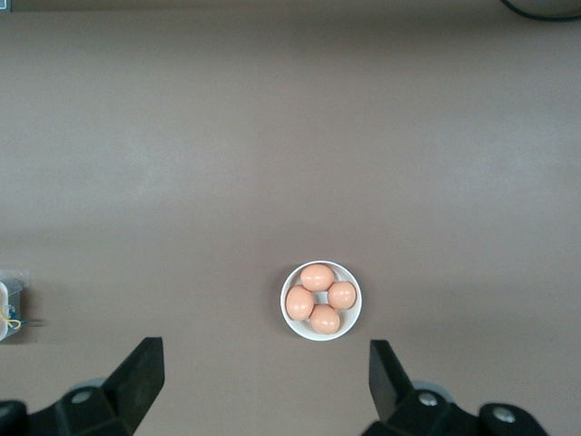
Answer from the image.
The TCP must translate sideways to align with the egg at <318, 276>, by five centimetres right.
Looking down the gripper's axis, the fingertips are behind the bowl at <349, 315> by thirty-five centimetres.
Looking down the gripper's axis, the fingertips are behind the egg at <318, 276> by thirty-five centimetres.
Measured sideways from the fingers, the position of the bowl at <349, 315> is ten centimetres right.
